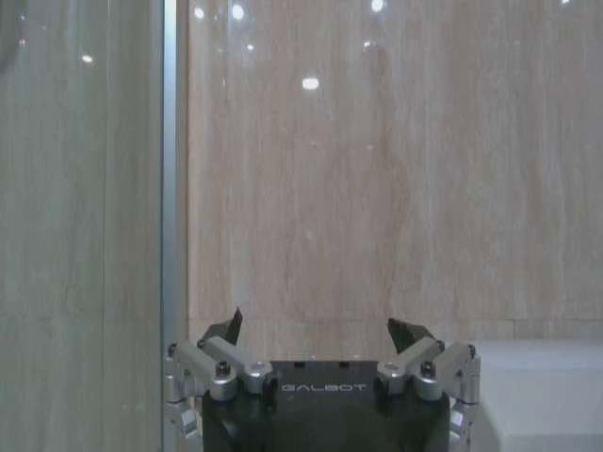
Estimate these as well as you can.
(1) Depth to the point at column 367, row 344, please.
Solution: 460 millimeters
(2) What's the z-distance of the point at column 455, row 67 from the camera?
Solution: 489 millimeters
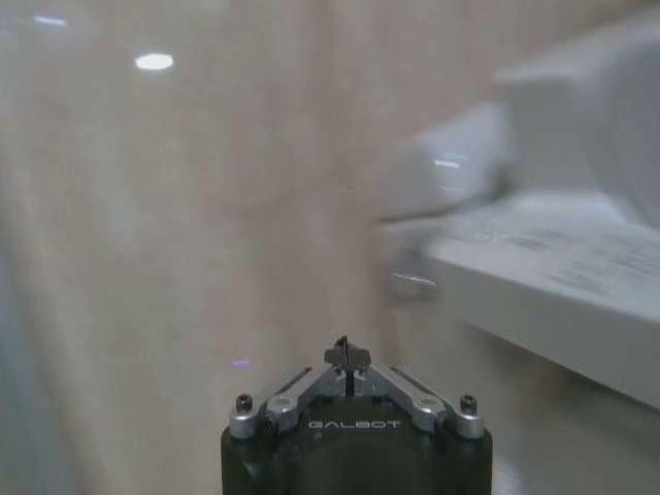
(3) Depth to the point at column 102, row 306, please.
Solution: 298 millimeters
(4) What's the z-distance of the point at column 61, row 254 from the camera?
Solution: 295 millimeters
